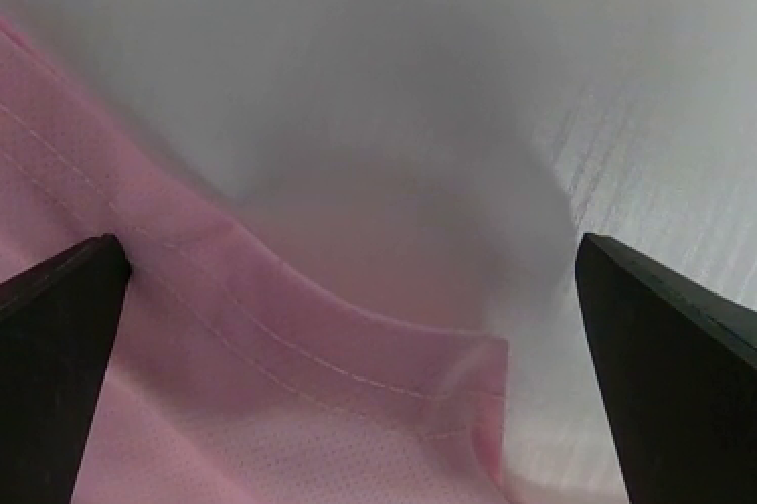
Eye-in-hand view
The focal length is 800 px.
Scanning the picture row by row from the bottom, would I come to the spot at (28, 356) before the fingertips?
Yes.
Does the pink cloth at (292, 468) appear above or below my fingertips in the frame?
Below.
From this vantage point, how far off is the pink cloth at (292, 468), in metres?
Around 0.161 metres.
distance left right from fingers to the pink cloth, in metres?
Left by 0.011 metres.
